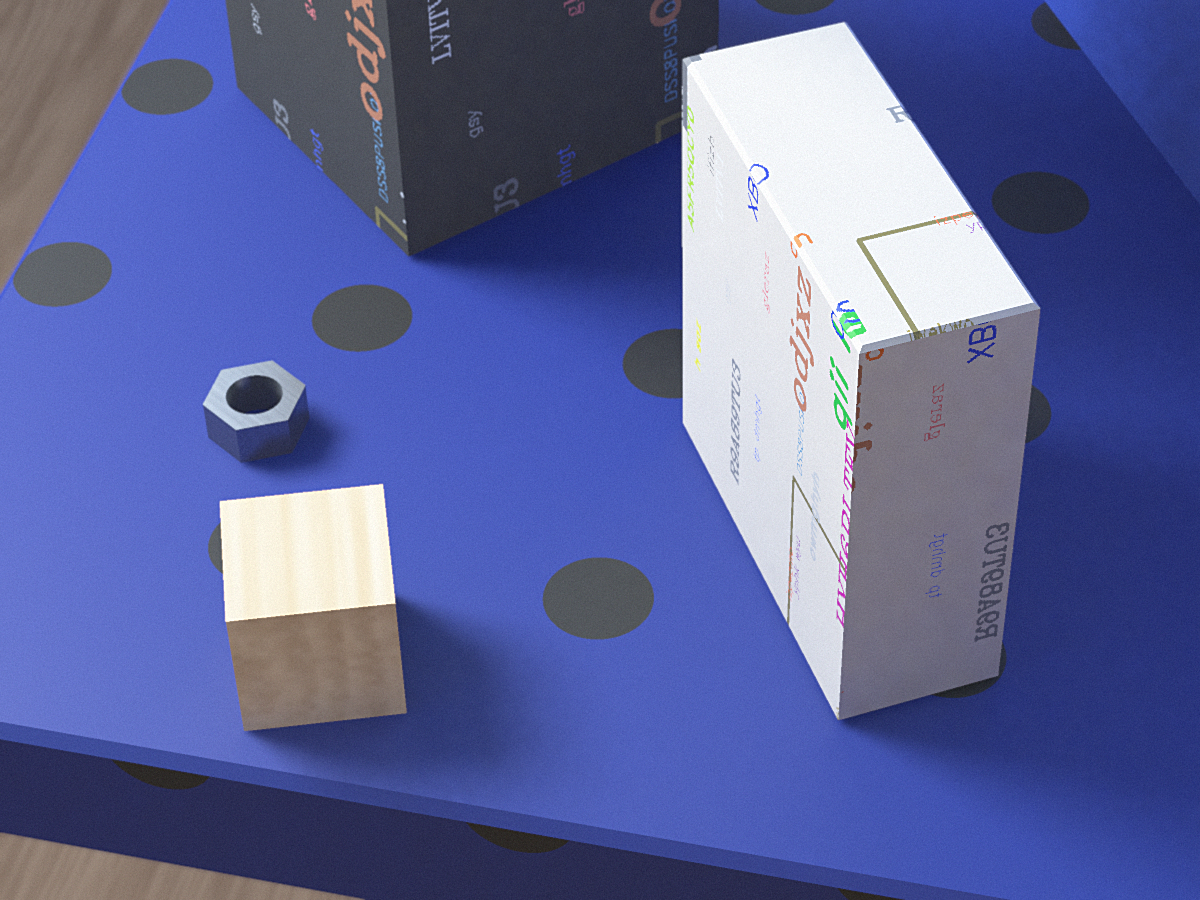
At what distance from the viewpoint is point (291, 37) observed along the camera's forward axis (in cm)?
55.5

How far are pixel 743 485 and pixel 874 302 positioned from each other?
7.8cm

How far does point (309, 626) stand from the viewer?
455mm

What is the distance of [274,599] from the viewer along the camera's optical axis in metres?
0.455

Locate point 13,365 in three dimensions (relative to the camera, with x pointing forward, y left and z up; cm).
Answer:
(53.4, 10.8, 1.6)

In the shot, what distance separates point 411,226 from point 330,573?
10.9cm

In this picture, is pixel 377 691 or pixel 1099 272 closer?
pixel 377 691

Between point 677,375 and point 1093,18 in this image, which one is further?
point 1093,18

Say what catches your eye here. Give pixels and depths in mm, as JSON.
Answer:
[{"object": "box", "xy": [852, 366], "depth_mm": 416}, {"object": "block", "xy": [311, 607], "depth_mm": 454}]

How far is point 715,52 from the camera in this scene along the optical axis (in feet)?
1.515

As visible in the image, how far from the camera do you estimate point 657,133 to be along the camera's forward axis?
0.574m

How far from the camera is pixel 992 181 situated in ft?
1.858

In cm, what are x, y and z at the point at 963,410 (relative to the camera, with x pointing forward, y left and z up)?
(42.7, -5.4, 0.6)

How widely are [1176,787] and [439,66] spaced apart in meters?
0.186

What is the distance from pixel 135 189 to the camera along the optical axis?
570 mm

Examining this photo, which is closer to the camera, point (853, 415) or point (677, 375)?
point (853, 415)

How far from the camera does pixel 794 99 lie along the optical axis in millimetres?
453
